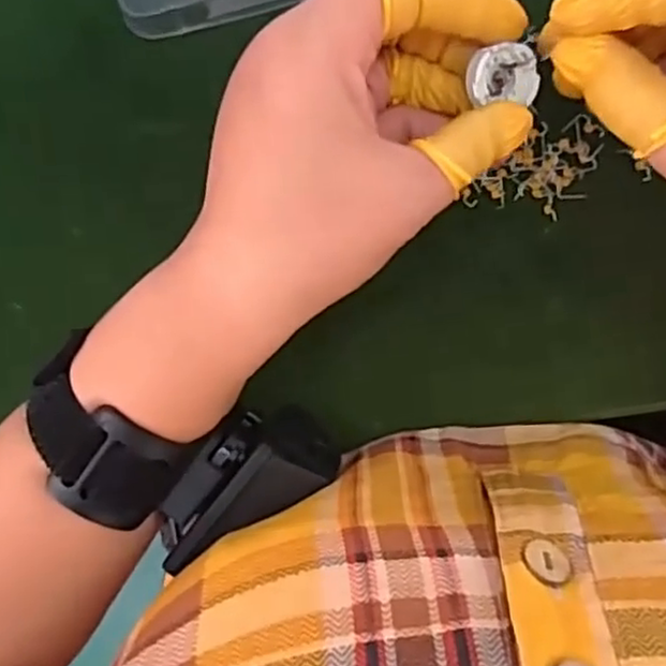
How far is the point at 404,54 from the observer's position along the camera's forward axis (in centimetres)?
24.0

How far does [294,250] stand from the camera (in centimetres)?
20.4

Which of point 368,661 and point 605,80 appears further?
point 605,80

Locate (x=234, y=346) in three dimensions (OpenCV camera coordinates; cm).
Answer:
(-2.8, 0.3, 20.5)

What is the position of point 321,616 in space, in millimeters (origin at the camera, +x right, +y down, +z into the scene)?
(-3, 71, 191)

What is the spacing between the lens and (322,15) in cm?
19.8

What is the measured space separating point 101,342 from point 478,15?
0.488 ft

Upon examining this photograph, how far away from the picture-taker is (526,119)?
227mm

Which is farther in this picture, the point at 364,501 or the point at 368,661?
the point at 364,501

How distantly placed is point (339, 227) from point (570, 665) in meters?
0.122

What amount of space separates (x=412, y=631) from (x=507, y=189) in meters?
0.161

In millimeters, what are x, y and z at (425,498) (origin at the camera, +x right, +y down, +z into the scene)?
(28, 50, 230)

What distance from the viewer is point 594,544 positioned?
0.208m

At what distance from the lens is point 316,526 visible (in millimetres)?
215

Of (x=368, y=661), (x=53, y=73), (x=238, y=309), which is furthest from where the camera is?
(x=53, y=73)

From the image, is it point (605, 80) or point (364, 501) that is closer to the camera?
point (605, 80)

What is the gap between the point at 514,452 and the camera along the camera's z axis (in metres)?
0.262

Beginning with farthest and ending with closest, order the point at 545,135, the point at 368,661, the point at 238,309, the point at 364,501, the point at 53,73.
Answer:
the point at 53,73, the point at 545,135, the point at 364,501, the point at 238,309, the point at 368,661

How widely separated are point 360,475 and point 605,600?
0.081m

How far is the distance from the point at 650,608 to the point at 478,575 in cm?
4.2

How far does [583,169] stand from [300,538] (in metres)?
0.168

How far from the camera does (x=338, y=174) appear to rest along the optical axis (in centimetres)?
20.2

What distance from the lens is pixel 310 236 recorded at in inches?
8.03
